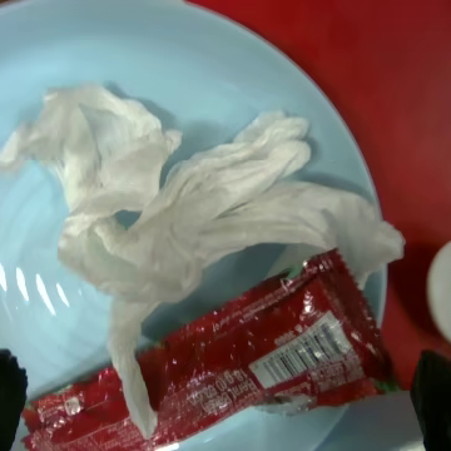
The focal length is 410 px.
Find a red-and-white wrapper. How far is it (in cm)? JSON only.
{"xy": [286, 346], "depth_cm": 13.2}
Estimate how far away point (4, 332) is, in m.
0.152
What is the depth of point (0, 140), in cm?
14.4
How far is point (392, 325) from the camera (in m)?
0.166
